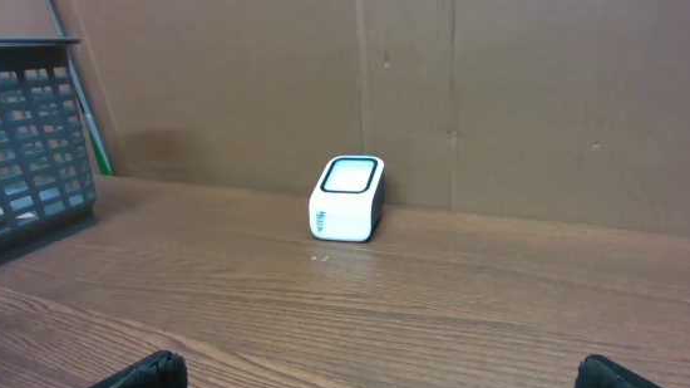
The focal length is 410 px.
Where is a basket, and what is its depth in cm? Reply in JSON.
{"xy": [39, 180], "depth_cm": 57.5}
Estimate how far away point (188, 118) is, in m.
0.801
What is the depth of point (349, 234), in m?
0.560
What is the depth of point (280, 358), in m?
0.367
